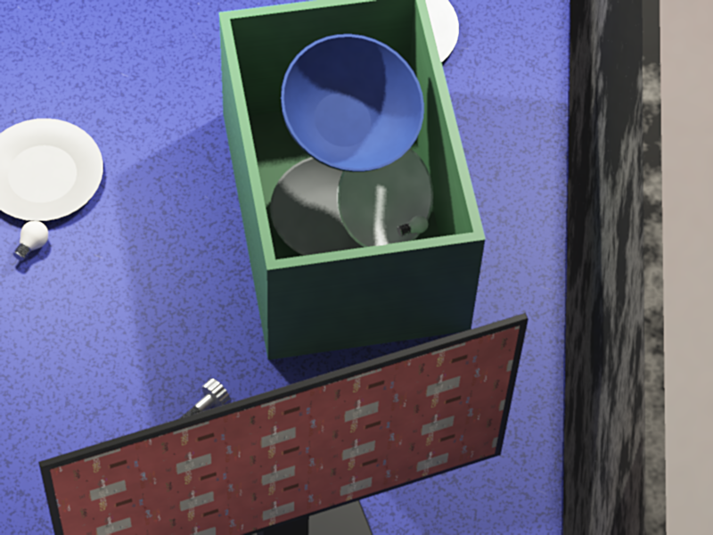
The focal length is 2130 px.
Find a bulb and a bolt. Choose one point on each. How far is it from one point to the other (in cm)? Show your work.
Bulb: at (30, 239), depth ≈ 271.5 cm
Bolt: at (210, 398), depth ≈ 260.9 cm
Offset in the image plane ≈ 30.6 cm
Depth offset = 271.5 − 260.9 = 10.6 cm
Distance = √(offset in the image plane² + depth offset²) = √(30.6² + 10.6²) = 32.4 cm
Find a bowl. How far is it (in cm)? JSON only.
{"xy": [385, 200], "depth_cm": 272.8}
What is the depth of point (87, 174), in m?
2.790
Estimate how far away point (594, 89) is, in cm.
288.2
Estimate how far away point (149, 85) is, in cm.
288.0
